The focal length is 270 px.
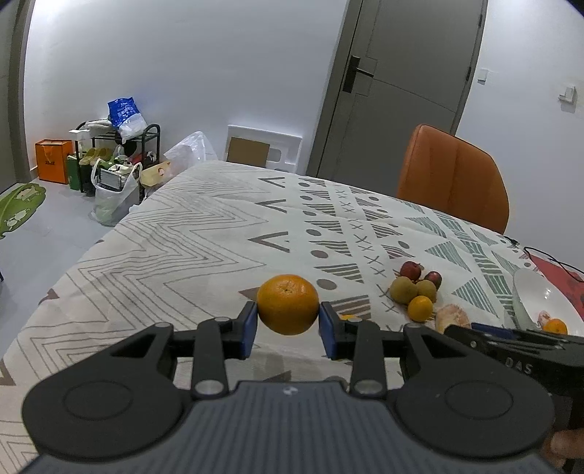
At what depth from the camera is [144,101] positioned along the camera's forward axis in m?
1.437

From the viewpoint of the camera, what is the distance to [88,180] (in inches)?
59.67

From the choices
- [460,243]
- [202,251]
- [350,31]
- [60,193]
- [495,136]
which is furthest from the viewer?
[60,193]

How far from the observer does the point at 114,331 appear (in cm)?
15.7

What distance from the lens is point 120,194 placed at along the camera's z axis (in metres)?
1.310

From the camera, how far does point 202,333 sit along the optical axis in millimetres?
89

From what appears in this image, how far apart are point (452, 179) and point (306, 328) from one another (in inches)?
31.65

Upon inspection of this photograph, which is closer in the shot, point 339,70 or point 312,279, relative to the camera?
point 312,279

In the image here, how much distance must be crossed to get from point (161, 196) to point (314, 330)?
0.255 metres

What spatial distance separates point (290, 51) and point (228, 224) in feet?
4.821

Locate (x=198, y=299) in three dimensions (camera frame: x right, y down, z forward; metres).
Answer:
(-0.072, 0.044, 0.202)

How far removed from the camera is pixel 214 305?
0.201 meters

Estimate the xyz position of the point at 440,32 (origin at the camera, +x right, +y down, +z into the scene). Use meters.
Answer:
(0.937, -1.313, 1.102)

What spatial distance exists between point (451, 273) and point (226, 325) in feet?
1.035

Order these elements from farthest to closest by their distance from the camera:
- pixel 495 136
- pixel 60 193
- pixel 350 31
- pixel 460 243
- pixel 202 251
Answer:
pixel 60 193, pixel 350 31, pixel 495 136, pixel 460 243, pixel 202 251

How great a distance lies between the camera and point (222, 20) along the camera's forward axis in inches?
45.79

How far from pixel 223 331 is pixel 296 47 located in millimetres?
1653

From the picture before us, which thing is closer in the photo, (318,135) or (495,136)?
(495,136)

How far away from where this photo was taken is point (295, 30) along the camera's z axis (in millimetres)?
1207

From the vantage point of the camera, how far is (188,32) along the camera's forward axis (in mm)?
1195

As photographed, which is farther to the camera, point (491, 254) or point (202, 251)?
point (491, 254)

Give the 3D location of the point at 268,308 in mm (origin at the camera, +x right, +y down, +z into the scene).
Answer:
(-11, 34, 142)

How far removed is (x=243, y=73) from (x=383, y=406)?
170.6cm
